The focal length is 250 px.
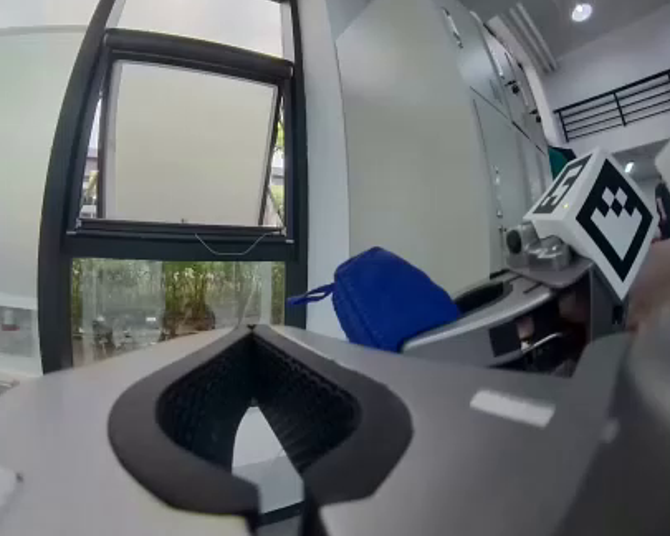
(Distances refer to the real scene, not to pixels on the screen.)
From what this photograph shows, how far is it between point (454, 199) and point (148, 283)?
1.042 meters

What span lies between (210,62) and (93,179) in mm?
701

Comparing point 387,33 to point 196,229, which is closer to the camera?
point 387,33

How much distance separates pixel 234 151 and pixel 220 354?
1028 millimetres

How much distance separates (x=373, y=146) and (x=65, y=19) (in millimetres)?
1405

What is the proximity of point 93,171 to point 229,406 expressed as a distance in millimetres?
1021

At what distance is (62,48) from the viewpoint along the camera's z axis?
1.069 ft

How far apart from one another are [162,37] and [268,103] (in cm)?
56.0

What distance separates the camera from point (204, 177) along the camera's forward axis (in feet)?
2.745

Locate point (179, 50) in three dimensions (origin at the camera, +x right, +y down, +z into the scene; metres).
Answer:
(-0.564, -0.852, 0.604)

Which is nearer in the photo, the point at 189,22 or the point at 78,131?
the point at 78,131

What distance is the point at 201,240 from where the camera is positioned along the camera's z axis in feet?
2.587

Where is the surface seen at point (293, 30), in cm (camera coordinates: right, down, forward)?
(-11.7, -112.3, 85.7)

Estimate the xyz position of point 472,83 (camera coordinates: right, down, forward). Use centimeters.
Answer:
(34.1, -38.3, 46.8)

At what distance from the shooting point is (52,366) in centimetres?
48.7

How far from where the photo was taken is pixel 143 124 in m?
0.652

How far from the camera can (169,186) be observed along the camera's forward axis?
75.9 centimetres

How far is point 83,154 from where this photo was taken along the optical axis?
48.9 centimetres

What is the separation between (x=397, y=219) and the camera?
681 millimetres

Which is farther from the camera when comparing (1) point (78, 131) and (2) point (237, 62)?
(2) point (237, 62)

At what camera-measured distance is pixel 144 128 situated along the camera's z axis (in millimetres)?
658
